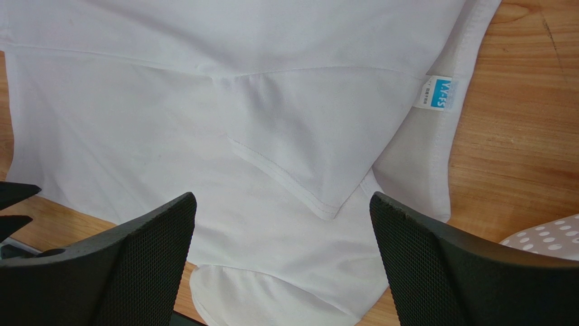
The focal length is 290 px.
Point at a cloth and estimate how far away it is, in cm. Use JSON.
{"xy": [234, 101], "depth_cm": 28.9}
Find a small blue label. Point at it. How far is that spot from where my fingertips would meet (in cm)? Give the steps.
Where the fingertips would meet: at (284, 195), depth ≈ 14.9 cm
Small blue label: at (443, 84), depth ≈ 22.0 cm
Ahead = object depth - fingertip depth = 22.0 - 14.9 = 7.1 cm
Right of the fingertips ≈ 12.0 cm
Down from the fingertips ≈ -7.6 cm
Total distance = √(ahead² + right² + down²) = √(7.1² + 12.0² + (-7.6)²) = 15.9 cm
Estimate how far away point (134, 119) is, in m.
0.34
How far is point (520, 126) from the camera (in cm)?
20.6
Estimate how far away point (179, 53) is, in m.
0.30
